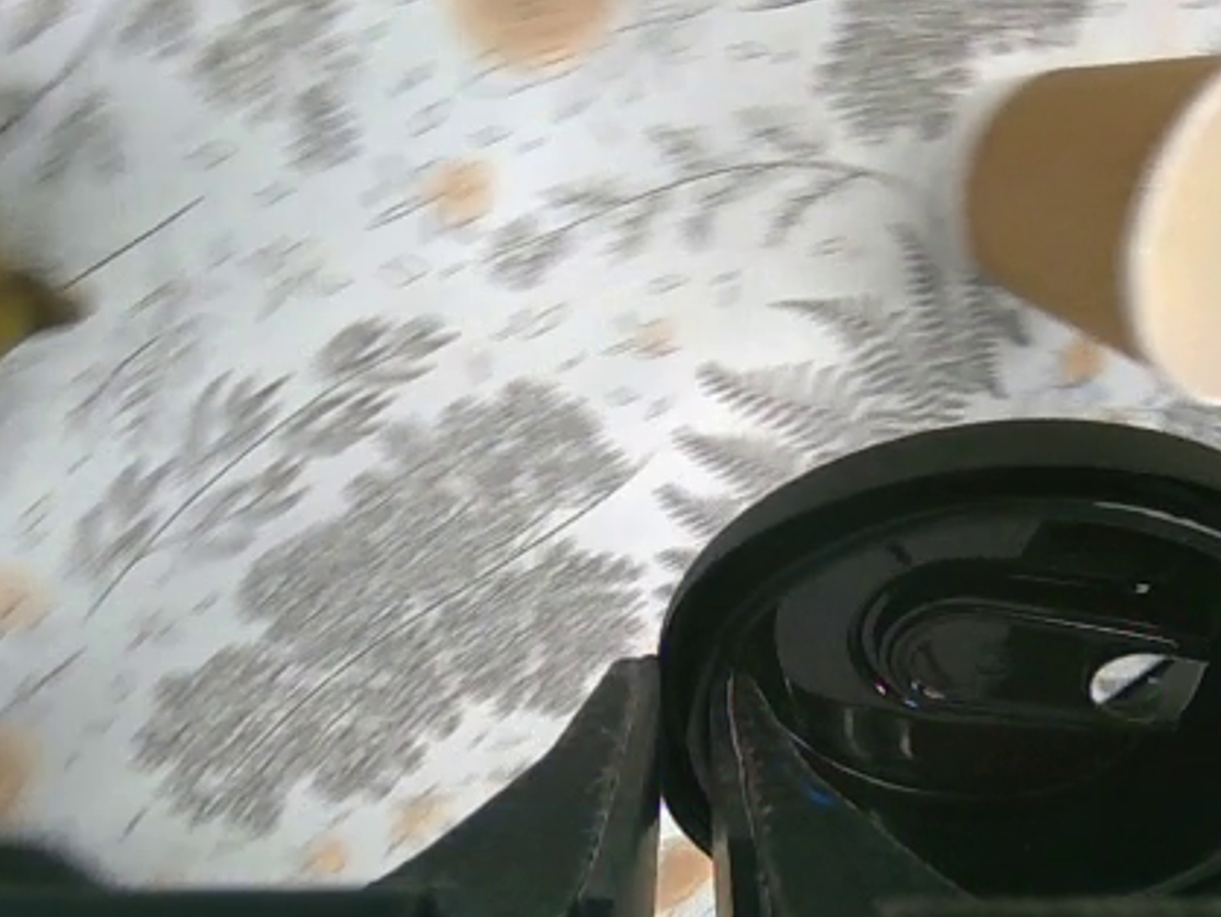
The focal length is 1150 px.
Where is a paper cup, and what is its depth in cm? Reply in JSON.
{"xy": [1169, 165], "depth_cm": 25.3}
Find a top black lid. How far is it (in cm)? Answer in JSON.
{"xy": [1079, 649], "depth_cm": 15.9}
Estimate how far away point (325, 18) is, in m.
0.250
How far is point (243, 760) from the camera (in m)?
0.312
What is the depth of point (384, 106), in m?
0.263
